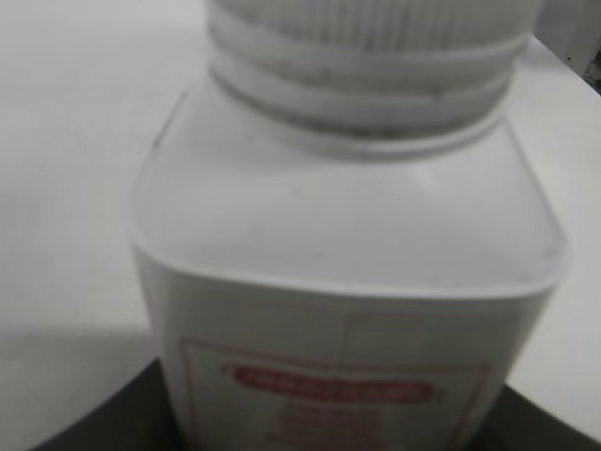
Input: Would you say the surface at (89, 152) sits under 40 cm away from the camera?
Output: Yep
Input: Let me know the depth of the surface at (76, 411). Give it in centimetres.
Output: 13.2 cm
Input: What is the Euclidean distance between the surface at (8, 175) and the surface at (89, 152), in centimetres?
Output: 3.4 cm
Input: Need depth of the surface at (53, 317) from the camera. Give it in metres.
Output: 0.154 m
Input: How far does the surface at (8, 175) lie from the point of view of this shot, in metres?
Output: 0.203 m
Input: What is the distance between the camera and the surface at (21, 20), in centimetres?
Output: 32.1 cm
